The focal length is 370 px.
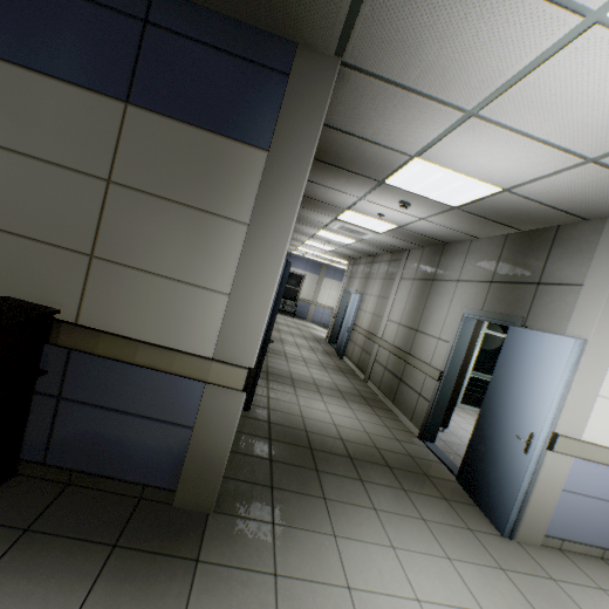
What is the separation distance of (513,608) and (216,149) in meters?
3.86

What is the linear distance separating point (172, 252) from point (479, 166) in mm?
2793

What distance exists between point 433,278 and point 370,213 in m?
1.82

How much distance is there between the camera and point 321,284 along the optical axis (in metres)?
20.8

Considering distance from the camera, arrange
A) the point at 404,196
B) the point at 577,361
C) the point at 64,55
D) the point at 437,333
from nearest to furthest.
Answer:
the point at 64,55 → the point at 577,361 → the point at 404,196 → the point at 437,333

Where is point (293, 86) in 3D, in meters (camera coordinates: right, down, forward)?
(-0.07, -1.42, 2.54)

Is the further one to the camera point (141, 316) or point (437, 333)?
point (437, 333)

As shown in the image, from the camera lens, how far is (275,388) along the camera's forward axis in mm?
6358

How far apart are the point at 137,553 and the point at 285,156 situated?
105 inches

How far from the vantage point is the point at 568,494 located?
143 inches

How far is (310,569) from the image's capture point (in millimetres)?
2422

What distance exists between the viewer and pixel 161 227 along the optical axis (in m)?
2.54

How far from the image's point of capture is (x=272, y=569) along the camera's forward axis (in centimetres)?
233

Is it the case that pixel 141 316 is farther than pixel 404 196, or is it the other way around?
pixel 404 196

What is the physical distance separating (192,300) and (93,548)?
5.25ft

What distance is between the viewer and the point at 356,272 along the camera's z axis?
13150mm

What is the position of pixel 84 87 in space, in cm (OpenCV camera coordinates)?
(-138, -135, 243)

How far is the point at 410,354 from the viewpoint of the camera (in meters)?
7.01

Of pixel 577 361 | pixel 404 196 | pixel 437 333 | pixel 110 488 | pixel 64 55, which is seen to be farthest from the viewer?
pixel 437 333

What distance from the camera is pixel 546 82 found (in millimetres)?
2193

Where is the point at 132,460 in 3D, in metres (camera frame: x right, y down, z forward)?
(-1.24, 1.13, 2.64)

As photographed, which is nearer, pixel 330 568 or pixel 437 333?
pixel 330 568

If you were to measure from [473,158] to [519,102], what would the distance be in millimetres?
937
